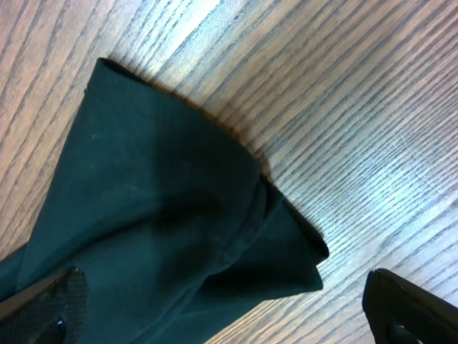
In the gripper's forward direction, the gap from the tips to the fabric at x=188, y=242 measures 7.9 centimetres.
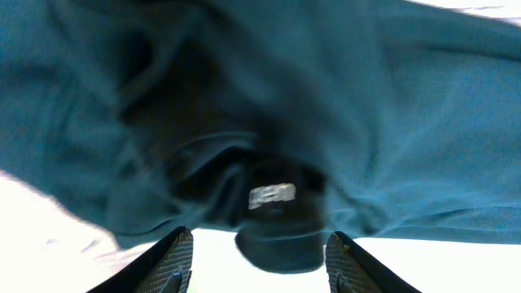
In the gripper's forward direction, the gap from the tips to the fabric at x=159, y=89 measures 6.8 centimetres.
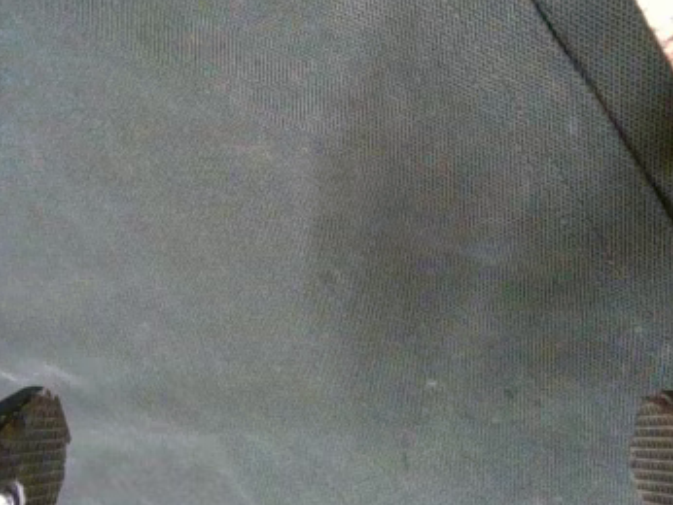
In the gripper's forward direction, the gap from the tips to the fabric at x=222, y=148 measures 8.3 centimetres.
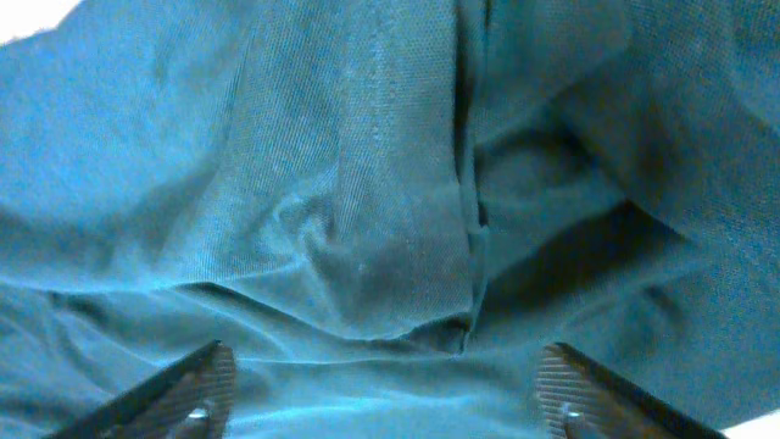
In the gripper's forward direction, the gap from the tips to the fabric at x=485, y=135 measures 5.3 centimetres.
